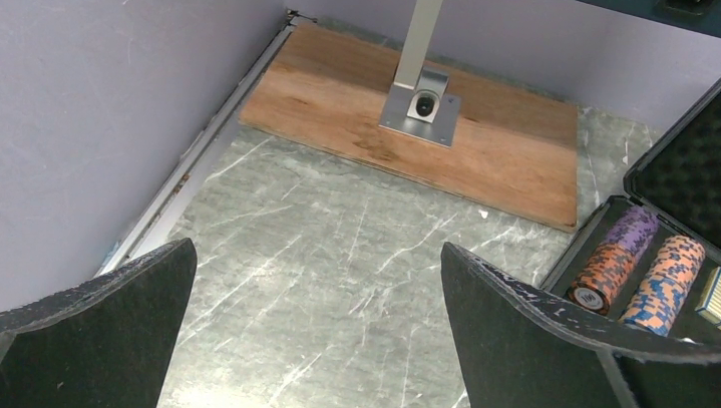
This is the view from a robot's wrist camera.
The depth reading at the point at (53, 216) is 14.5in.
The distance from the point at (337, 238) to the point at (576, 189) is 12.5in.
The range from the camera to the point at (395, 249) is 19.4in.
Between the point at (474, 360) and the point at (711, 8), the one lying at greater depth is the point at (711, 8).
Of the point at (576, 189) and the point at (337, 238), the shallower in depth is the point at (337, 238).
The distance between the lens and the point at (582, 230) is 20.3in.
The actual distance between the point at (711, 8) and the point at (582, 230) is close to 10.9in.
